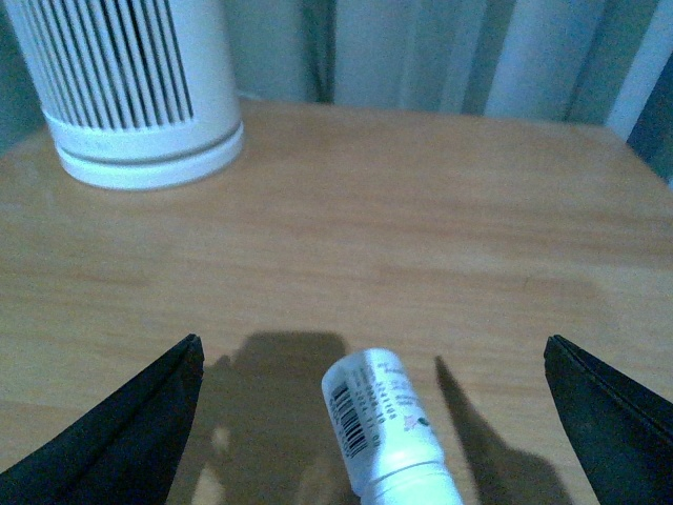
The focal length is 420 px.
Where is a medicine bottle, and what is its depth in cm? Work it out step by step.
Location: (380, 428)
Edge pixels: (341, 453), (428, 421)
Size in the image = √((428 - 341)² + (453 - 421)²) = 93 px
Actual size ≈ 2.7 cm
Distance from the camera = focal length × actual size / size in the image = 420 × 2.7 / 93 = 12.2 cm
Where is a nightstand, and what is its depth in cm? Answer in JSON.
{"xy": [442, 210], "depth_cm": 25.2}
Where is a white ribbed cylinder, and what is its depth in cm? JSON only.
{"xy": [130, 84], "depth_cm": 22.4}
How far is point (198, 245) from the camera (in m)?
0.217
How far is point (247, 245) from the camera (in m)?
0.219
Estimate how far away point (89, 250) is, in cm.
21.1
